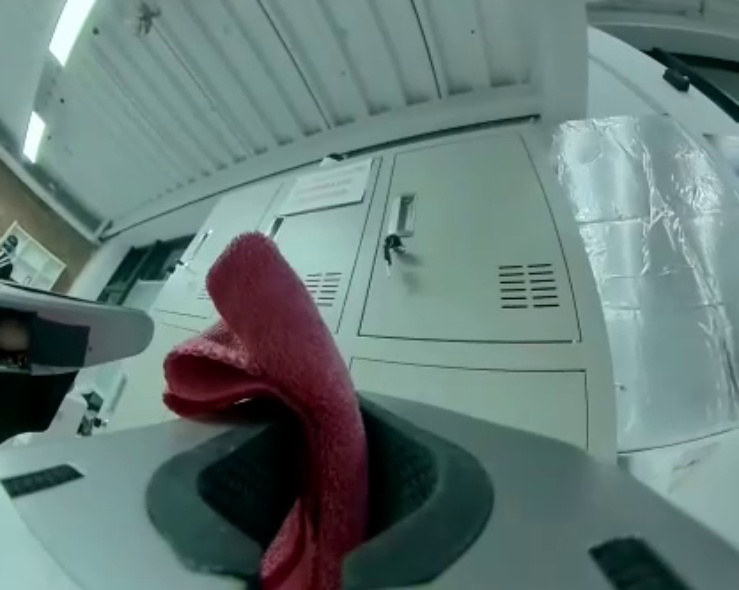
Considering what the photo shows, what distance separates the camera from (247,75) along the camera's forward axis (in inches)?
48.36

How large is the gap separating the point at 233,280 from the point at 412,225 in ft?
1.25

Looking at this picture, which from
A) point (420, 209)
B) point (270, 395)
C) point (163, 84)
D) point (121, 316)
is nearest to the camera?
point (270, 395)

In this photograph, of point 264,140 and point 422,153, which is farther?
point 264,140

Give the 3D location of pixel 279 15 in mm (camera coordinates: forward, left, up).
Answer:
(910, 428, 1477)

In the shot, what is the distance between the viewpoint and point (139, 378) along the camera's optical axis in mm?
457

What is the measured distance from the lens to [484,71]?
43.03 inches

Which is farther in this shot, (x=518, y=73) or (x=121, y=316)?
(x=518, y=73)

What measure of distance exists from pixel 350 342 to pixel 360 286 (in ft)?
0.29

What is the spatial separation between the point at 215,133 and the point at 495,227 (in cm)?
221.8

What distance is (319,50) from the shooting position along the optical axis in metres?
1.10

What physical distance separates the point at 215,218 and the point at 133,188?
10.013ft

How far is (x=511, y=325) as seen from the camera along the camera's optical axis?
0.29 meters

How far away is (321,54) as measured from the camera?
3.660 feet

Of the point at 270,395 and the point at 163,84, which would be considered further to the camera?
the point at 163,84

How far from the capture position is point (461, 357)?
0.972 ft

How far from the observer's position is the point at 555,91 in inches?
35.62

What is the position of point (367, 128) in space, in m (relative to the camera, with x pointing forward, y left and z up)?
(1.384, -0.012, 0.967)

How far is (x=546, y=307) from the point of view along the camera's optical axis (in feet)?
0.94

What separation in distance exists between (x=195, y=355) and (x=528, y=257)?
1.206 feet

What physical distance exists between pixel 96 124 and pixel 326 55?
2.58 meters

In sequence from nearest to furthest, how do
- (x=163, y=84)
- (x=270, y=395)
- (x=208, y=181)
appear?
(x=270, y=395) < (x=163, y=84) < (x=208, y=181)

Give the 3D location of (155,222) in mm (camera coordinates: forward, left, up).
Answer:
(2455, 2506, 810)
